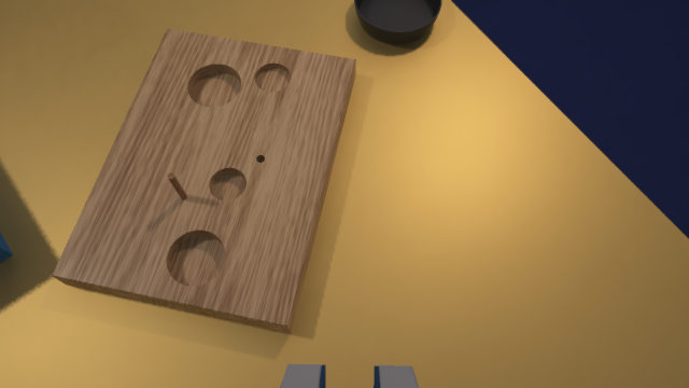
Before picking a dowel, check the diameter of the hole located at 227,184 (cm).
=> approx. 2.4 cm
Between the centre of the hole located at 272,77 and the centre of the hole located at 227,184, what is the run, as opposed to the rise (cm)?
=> approx. 8.7 cm
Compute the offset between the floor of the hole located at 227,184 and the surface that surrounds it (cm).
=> approx. 0.9 cm
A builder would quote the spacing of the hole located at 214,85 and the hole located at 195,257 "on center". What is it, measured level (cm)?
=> approx. 12.6 cm
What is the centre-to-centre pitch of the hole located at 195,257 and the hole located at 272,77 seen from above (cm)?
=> approx. 13.8 cm
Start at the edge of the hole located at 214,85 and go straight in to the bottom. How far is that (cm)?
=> approx. 1.0 cm
